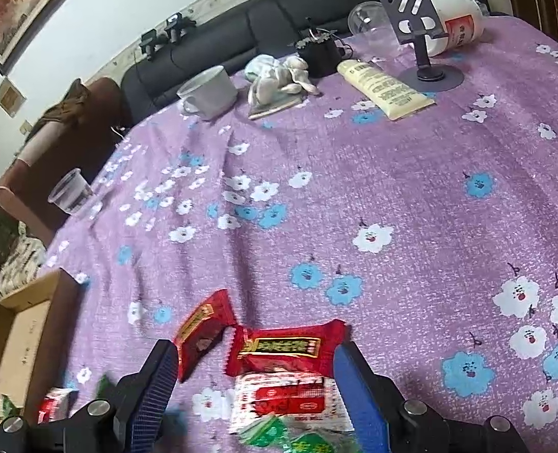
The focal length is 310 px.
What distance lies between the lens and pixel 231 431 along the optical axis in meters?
0.14

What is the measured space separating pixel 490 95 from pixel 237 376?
0.34m

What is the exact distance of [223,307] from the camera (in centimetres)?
20.3

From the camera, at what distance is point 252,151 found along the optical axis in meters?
0.34

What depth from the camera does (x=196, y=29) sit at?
1306mm

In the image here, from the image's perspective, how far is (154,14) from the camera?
1.33 m

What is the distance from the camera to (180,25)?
131.0 cm

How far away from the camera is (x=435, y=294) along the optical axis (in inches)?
6.27

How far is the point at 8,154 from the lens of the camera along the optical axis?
209.4 centimetres

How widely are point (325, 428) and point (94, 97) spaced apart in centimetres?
184.3

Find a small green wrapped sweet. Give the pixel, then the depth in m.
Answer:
[311,447], 0.117 m

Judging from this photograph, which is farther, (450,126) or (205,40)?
(205,40)

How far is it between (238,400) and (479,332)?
0.14m

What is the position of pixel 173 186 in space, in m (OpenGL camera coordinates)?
(-0.126, 0.050, -0.362)

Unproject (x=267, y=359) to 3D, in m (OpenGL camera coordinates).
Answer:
(-0.006, -0.072, -0.161)

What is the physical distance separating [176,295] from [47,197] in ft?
4.42

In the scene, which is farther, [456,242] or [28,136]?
[28,136]

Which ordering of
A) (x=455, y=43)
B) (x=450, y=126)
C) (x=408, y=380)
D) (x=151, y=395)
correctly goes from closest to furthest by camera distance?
(x=151, y=395) < (x=408, y=380) < (x=450, y=126) < (x=455, y=43)
